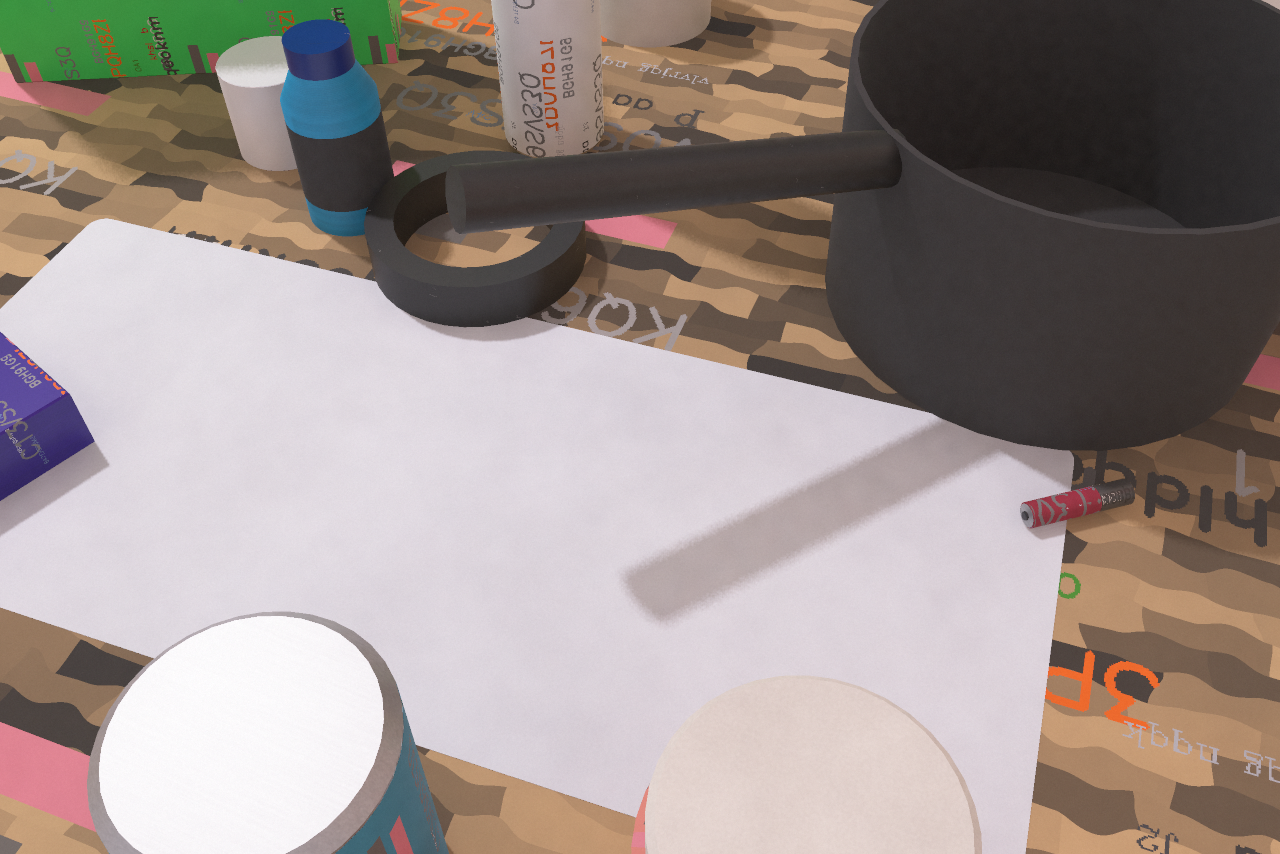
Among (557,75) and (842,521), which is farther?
(557,75)

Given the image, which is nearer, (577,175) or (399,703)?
(399,703)

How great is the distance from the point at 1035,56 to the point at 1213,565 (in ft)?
0.85

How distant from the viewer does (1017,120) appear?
1.925ft

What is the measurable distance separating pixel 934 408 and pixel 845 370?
0.142 ft

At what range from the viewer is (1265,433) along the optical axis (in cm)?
48.9

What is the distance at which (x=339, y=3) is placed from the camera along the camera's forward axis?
653mm

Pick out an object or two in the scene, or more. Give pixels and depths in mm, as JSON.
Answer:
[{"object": "pot", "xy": [988, 264], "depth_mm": 428}, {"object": "battery", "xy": [1077, 503], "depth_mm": 452}]

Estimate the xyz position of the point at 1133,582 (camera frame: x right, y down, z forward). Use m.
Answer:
(0.185, 0.058, 0.439)

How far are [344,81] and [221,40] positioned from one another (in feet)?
0.60

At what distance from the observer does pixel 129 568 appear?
44.4 centimetres

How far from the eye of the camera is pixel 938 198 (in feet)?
1.40

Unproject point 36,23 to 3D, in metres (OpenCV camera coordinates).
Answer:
(-0.332, -0.222, 0.645)

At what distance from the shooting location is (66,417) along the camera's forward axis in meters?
0.47

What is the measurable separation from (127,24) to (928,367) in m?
0.48

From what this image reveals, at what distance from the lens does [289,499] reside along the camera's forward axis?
1.530 feet

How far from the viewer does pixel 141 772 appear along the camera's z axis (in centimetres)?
27.2

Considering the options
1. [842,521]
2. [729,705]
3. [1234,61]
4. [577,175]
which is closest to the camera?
[729,705]
